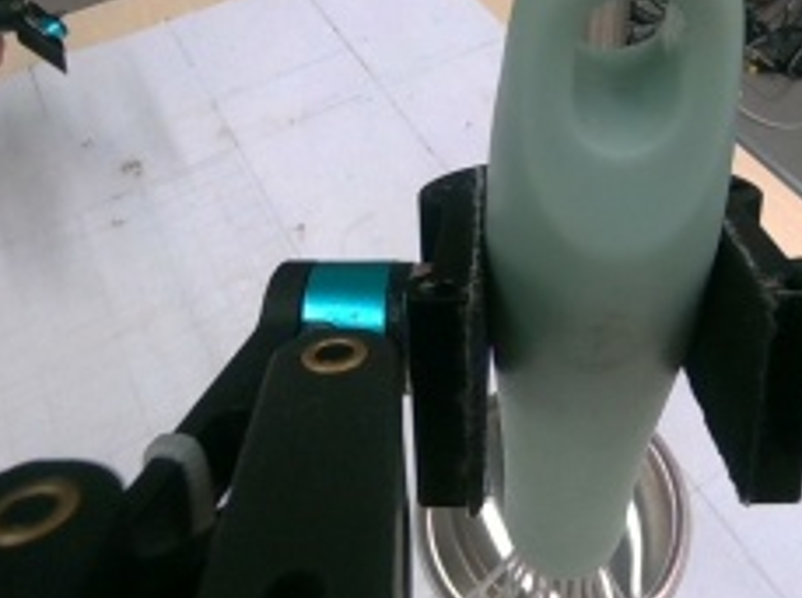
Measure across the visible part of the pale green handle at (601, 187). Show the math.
True size ≈ 2.5 cm
Edge pixels: (488, 175), (721, 201)
Size in the image = √((721 - 488)² + (201 - 175)²) = 234 px
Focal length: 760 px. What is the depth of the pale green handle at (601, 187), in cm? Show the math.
Distance = focal length × true size / size in the image = 760 × 2.5 / 234 = 8.1 cm
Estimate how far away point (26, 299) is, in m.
0.512
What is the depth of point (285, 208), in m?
0.559
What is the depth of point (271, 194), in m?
0.567
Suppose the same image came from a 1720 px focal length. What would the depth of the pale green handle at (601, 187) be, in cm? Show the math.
Distance = focal length × true size / size in the image = 1720 × 2.5 / 234 = 18.4 cm
